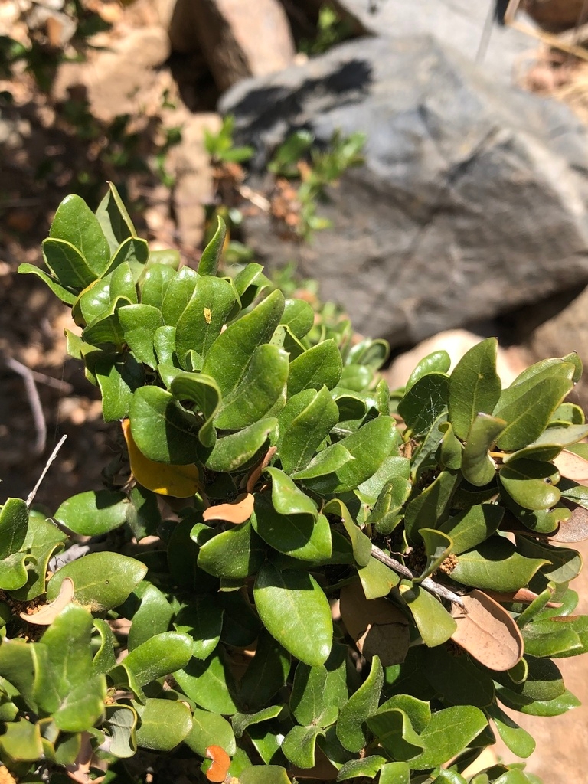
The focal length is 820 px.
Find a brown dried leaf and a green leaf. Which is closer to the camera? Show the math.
Brown dried leaf: at (374, 625), depth ≈ 29.9 cm
Green leaf: at (242, 343), depth ≈ 26.3 cm
Compare the depths: 26.3 < 29.9
Answer: green leaf
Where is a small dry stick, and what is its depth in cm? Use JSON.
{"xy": [412, 576], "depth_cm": 28.2}
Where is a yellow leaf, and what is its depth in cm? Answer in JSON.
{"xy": [161, 471], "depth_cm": 29.4}
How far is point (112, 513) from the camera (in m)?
0.314
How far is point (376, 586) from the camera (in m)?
0.267
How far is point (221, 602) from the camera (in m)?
0.309
